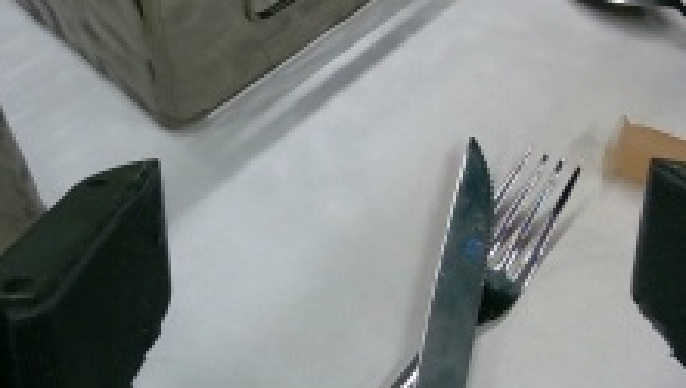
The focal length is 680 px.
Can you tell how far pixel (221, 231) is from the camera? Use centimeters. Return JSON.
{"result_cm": 21.4}
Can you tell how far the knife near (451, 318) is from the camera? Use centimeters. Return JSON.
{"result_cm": 19.7}
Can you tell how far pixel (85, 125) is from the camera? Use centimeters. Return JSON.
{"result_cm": 23.3}
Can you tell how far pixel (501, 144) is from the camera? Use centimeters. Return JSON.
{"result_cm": 24.4}
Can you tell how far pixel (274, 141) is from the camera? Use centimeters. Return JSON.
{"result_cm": 23.6}
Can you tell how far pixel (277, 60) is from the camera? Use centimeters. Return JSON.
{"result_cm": 25.1}
